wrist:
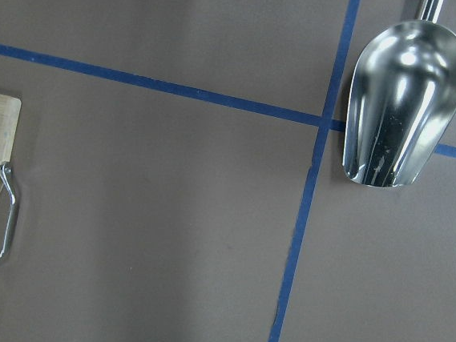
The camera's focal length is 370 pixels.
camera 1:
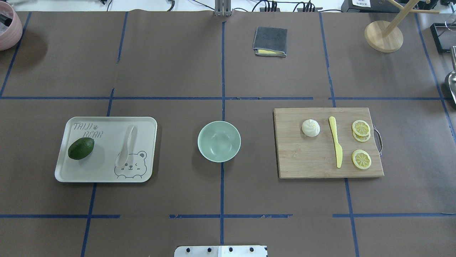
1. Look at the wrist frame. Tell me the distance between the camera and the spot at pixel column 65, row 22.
349mm
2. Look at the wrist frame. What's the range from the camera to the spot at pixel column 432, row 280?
365mm
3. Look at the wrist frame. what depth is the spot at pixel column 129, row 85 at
353mm
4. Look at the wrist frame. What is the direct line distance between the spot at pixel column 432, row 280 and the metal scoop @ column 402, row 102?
178mm
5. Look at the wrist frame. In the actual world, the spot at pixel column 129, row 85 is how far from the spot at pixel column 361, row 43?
225mm
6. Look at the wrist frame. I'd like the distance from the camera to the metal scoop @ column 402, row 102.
323mm
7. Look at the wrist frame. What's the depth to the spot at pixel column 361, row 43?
352mm
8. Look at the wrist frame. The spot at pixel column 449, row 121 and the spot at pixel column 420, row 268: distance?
144mm
